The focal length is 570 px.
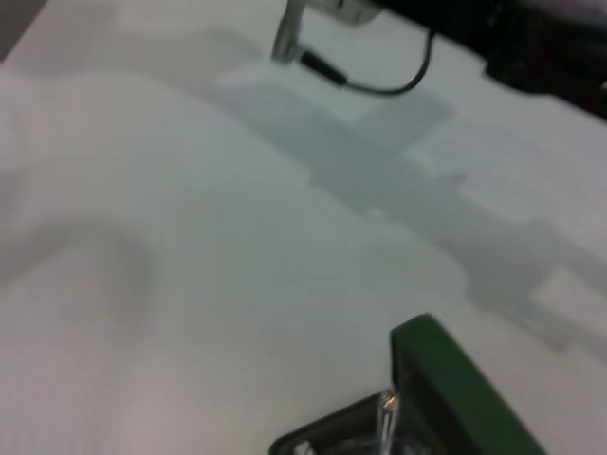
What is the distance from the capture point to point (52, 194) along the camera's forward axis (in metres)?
0.323

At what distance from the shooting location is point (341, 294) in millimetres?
307

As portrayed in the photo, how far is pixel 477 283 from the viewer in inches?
12.94

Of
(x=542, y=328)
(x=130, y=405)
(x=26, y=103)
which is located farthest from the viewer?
(x=26, y=103)

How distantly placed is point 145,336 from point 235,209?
97mm

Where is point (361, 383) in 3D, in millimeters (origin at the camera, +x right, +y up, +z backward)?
(25, -73, -273)

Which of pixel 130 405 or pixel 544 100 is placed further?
pixel 544 100

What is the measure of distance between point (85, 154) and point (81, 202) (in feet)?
0.139

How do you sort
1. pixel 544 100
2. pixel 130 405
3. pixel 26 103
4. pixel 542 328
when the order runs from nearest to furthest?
pixel 130 405 < pixel 542 328 < pixel 26 103 < pixel 544 100

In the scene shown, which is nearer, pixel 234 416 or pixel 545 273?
pixel 234 416

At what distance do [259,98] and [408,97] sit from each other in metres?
0.120

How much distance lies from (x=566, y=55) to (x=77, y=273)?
0.785 feet

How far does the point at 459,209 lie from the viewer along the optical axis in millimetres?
370

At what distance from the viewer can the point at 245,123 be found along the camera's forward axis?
1.302ft

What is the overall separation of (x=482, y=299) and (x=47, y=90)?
0.308 meters

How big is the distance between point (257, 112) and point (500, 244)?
18.8 centimetres

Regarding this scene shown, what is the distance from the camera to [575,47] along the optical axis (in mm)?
208

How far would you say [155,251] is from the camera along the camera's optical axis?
30.6 cm

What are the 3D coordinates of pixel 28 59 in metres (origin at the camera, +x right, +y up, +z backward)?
(-0.197, 0.120, -0.407)

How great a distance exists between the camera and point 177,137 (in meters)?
0.375

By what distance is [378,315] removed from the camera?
0.302 m

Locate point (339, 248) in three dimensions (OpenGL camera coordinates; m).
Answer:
(0.017, -0.011, -0.330)
